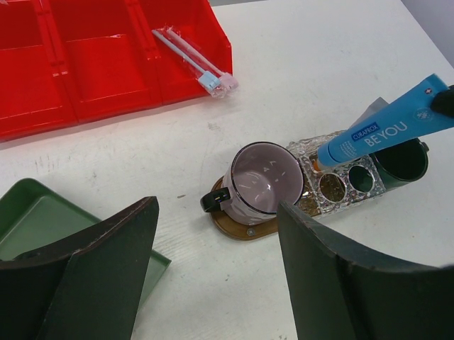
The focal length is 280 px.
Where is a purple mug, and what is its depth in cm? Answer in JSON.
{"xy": [264, 176], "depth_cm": 40.0}
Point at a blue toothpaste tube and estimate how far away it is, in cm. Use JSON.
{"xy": [408, 118], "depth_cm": 22.2}
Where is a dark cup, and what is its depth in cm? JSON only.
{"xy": [401, 163], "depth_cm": 41.4}
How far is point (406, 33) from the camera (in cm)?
66.6
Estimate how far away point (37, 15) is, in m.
0.376
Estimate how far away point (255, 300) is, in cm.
37.5
